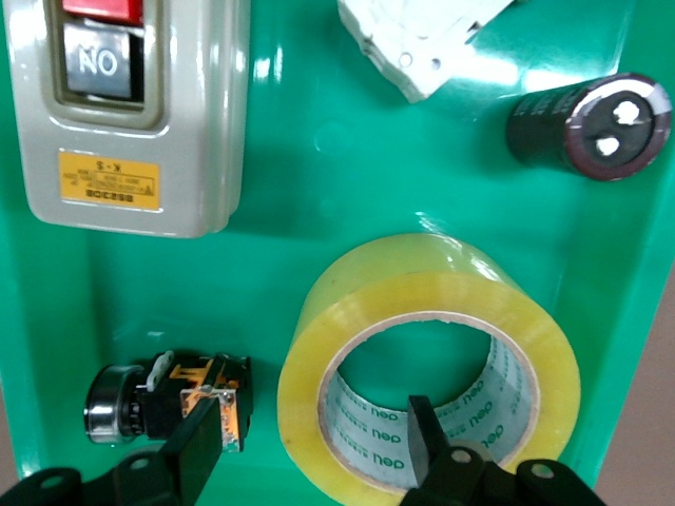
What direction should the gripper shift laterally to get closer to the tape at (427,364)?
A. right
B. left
A
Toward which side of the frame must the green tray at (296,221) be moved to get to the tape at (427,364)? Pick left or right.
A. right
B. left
A
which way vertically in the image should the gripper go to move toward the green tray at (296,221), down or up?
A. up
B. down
A
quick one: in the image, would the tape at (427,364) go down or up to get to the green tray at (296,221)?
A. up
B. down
A
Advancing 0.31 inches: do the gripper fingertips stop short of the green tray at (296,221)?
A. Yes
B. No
A
